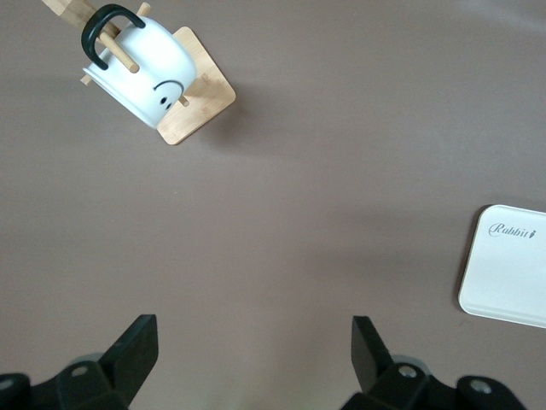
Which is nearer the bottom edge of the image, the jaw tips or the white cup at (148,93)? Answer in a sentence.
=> The jaw tips are closer to the bottom edge than the white cup at (148,93).
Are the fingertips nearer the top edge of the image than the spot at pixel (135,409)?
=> Yes.
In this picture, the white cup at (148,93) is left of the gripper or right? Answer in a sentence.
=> To bring the tool in line with the white cup at (148,93), nudge it left.
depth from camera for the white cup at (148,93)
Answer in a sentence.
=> Seen from the camera, the white cup at (148,93) lies at a depth of 13.2 inches.
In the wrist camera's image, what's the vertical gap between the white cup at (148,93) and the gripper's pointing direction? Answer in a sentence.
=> The vertical component of the white cup at (148,93)'s offset from the gripper axis, in the wrist image, is 6.5 inches up.
